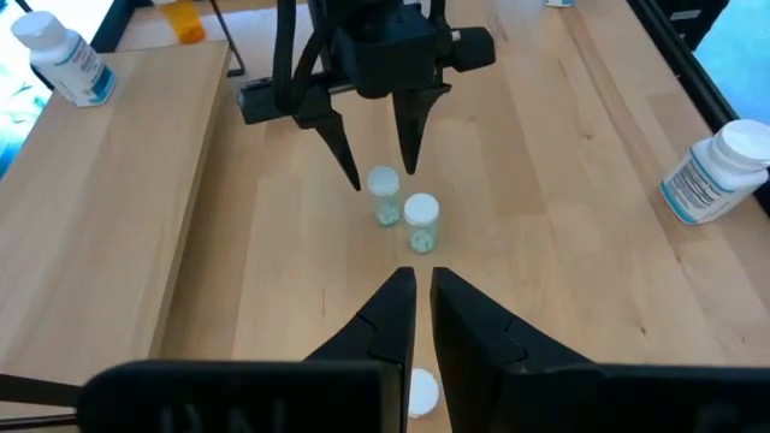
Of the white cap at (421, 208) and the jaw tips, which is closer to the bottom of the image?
The jaw tips are nearer the bottom of the image than the white cap at (421, 208).
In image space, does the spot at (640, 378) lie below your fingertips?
Yes.
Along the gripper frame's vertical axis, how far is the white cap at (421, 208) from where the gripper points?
It's 3.9 cm down in the gripper's frame.
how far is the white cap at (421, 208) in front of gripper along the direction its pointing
Around 19.1 cm to go.
